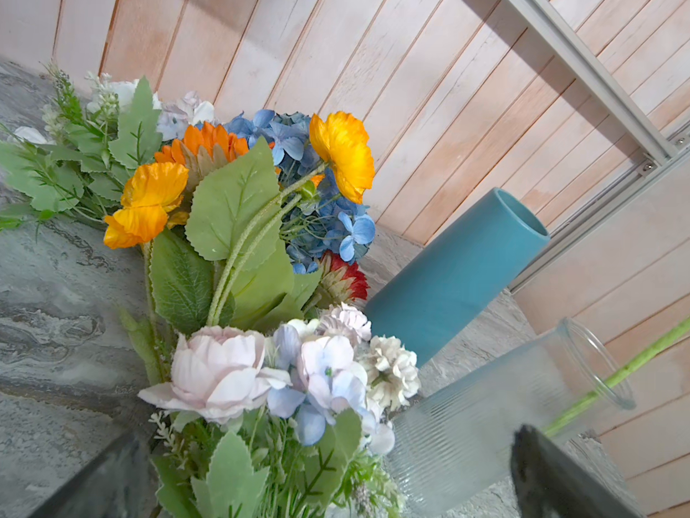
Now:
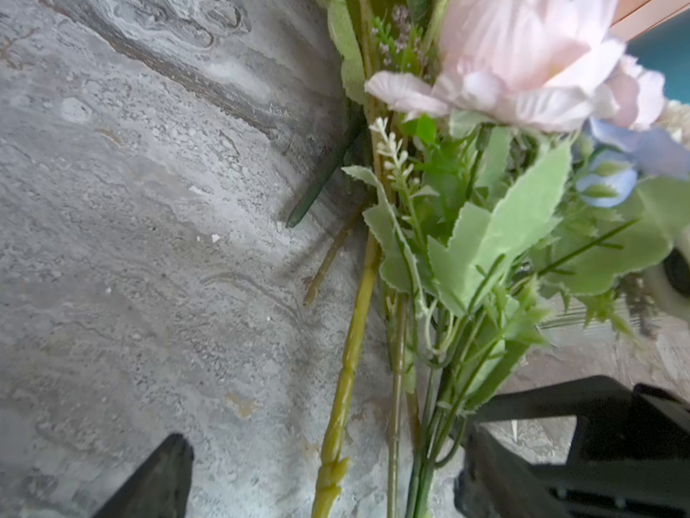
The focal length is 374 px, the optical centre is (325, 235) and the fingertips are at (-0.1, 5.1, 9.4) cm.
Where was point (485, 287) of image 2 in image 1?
out of view
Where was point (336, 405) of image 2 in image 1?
out of view
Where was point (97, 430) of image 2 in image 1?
out of view
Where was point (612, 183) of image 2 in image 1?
[310, 428]
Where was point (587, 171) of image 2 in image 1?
[294, 422]
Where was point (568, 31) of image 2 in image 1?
[222, 361]
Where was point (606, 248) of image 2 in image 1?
[329, 470]
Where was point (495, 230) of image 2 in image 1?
[215, 491]
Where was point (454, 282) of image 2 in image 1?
out of view
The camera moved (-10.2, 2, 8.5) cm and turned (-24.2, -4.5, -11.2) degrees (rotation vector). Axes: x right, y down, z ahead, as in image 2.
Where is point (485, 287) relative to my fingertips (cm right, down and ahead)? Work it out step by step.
In image 1: out of view, so can't triangulate
Estimated depth: about 13.5 cm
Right of the camera: about 5.8 cm
Down from the camera: about 1.7 cm
From the fingertips = (right, down, depth) - fingertips = (5.8, 1.7, 13.5) - (-0.1, 5.1, 9.4) = (5.9, -3.4, 4.1) cm
Between the fingers? no
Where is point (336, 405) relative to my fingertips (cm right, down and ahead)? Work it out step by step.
In image 1: out of view, so can't triangulate
Estimated depth: about 16.9 cm
Right of the camera: about 0.5 cm
Down from the camera: about 7.2 cm
From the fingertips = (right, down, depth) - fingertips = (0.5, 7.2, 16.9) - (-0.1, 5.1, 9.4) = (0.6, 2.1, 7.5) cm
Between the fingers? no
